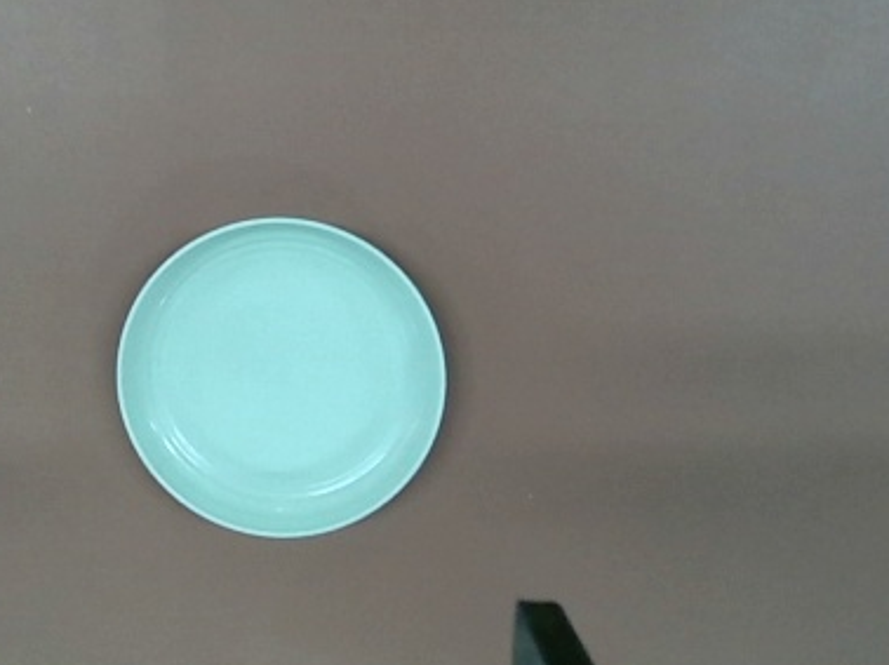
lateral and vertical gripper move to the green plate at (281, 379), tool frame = left by 0.6 cm; down by 4.3 cm
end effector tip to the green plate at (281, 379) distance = 40.5 cm
